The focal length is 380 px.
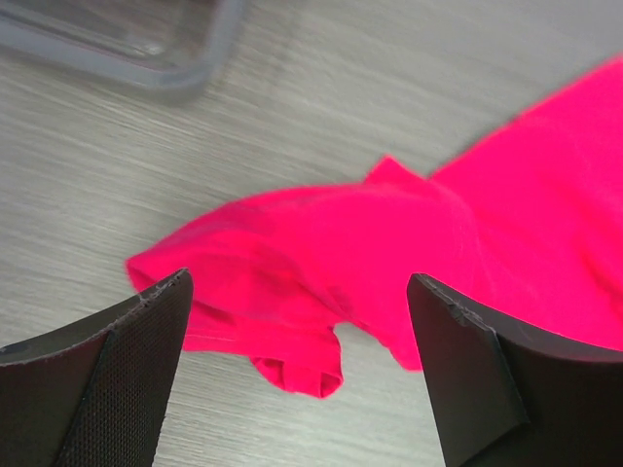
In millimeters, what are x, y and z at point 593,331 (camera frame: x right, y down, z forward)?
(250, 85, 336)

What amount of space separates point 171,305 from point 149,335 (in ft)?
0.062

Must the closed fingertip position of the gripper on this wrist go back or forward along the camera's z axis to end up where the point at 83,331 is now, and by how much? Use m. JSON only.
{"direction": "back", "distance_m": 0.061}

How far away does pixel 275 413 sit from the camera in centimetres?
28.2

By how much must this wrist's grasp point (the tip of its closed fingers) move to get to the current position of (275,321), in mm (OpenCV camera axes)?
(-22, 41, 113)

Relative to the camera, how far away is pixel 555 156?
1.167 ft

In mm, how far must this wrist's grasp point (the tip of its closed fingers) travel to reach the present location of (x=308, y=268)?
95

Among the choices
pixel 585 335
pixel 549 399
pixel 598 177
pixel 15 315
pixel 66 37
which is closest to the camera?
pixel 549 399

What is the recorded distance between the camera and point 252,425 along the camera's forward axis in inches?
10.94

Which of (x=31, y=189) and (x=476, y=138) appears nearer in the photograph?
(x=31, y=189)

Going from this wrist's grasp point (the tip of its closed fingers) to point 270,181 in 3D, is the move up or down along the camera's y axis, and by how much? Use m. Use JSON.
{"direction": "up", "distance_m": 0.062}

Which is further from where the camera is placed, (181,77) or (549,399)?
(181,77)

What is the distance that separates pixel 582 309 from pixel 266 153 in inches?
12.19

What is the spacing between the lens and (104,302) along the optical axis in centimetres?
27.2

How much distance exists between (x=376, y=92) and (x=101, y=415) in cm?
31.8

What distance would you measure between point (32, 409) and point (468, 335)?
0.093 meters

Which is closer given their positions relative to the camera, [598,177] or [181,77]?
[181,77]

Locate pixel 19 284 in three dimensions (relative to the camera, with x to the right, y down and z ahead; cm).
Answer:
(-20.4, 3.4, 26.4)

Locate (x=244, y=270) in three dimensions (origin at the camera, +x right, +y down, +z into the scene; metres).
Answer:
(-0.045, 0.023, 0.253)

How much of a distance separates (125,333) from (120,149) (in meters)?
0.238

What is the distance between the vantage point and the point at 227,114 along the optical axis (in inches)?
12.12

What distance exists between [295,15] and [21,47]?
216 mm

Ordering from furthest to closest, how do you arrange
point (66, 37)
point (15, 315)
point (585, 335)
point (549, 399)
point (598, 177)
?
point (598, 177), point (585, 335), point (66, 37), point (15, 315), point (549, 399)

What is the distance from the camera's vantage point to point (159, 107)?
11.77 inches

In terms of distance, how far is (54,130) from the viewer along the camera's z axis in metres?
0.283

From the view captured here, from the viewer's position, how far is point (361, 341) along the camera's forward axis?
0.301 meters

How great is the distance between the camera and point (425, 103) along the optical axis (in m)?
0.342
